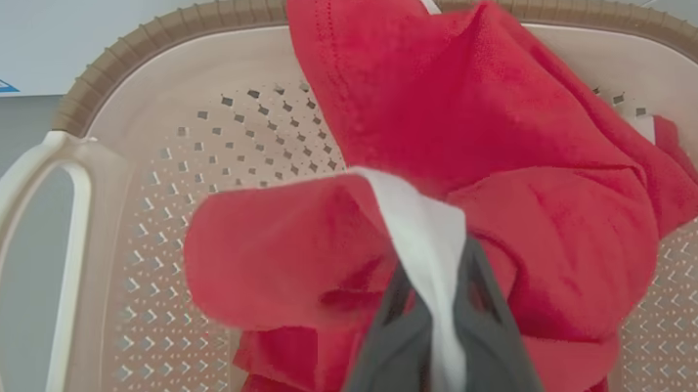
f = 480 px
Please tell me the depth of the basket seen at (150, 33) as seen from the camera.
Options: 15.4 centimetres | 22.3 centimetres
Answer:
22.3 centimetres
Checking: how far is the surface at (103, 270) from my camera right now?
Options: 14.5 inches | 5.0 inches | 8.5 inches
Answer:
8.5 inches
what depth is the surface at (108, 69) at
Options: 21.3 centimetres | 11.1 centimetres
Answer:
21.3 centimetres
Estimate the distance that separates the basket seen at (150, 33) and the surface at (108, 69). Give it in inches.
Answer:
1.0 inches
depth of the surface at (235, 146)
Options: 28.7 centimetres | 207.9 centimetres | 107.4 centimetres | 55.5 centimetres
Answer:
28.7 centimetres
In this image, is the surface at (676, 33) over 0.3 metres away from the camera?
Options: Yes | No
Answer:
No
